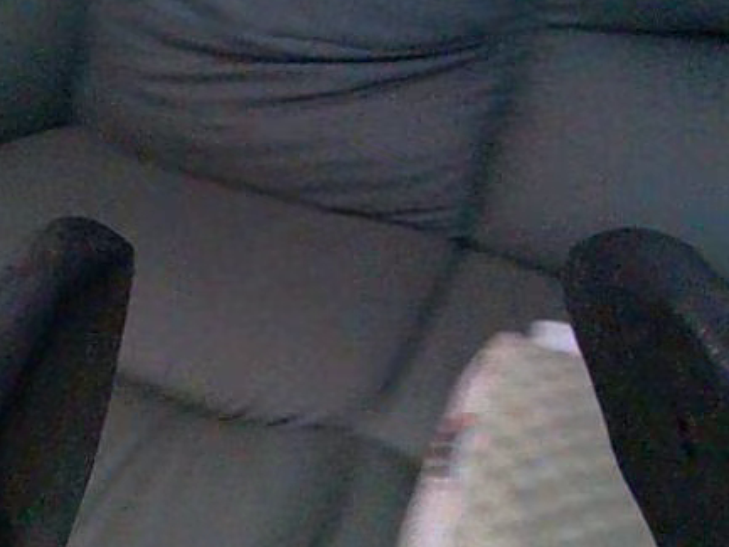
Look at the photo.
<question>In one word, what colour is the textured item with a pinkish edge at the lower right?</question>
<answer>Beige</answer>
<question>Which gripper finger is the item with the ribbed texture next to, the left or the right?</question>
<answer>It is next to the right gripper finger.</answer>
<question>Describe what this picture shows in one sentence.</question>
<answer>A blurry close view between two dark gripper fingers shows a large grey, seamed, padded surface that looks like a sofa, with part of a beige textured item at the lower right.</answer>
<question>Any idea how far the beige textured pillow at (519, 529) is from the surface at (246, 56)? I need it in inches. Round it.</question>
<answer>Approx. 21 in</answer>
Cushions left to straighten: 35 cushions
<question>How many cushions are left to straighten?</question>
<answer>There are 35 cushions left to straighten.</answer>
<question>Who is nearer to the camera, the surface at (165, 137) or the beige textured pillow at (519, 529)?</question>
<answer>The beige textured pillow at (519, 529)</answer>
